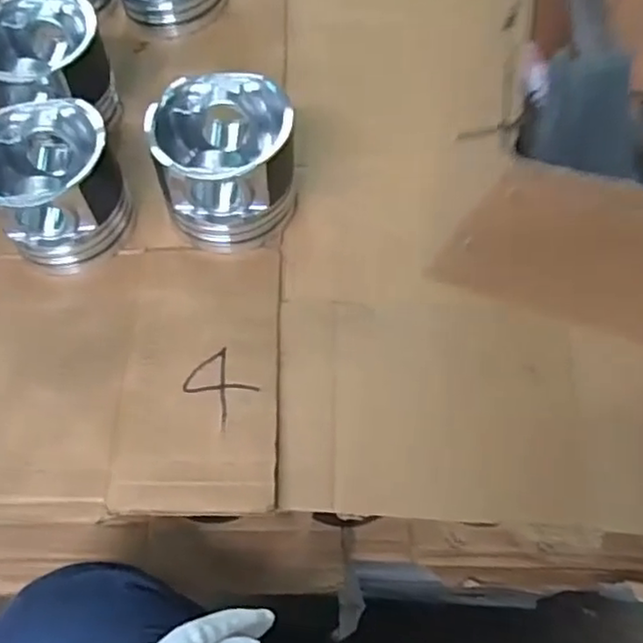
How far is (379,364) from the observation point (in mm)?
523

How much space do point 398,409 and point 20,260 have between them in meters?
0.362

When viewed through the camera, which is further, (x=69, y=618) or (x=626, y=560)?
(x=626, y=560)

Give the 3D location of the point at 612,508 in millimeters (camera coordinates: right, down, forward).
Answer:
(214, 141, 520)

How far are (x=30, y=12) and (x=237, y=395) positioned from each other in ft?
1.355

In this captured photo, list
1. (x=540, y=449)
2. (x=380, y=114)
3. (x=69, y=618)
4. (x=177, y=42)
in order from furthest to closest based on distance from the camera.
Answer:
1. (x=177, y=42)
2. (x=380, y=114)
3. (x=540, y=449)
4. (x=69, y=618)

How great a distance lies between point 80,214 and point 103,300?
74 mm

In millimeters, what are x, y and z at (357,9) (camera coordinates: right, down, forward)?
(33, -318, 707)

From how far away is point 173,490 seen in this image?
456 millimetres

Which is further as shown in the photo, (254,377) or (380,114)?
(380,114)

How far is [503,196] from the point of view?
0.312 m

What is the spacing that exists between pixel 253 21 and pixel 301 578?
1.844 ft

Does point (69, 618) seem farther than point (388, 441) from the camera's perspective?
No

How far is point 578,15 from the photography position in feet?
1.258

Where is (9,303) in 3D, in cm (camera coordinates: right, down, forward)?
(-27.4, -1.6, 55.1)

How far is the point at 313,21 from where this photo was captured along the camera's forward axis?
71.0 centimetres

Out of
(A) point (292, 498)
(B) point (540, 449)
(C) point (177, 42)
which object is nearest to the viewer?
(A) point (292, 498)

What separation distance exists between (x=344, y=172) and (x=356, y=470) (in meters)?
0.275

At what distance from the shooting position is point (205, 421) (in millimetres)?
484

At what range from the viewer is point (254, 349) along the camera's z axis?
0.518 meters

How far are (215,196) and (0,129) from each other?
19.5 cm

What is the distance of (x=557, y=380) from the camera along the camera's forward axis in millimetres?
528

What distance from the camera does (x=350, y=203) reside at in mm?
597
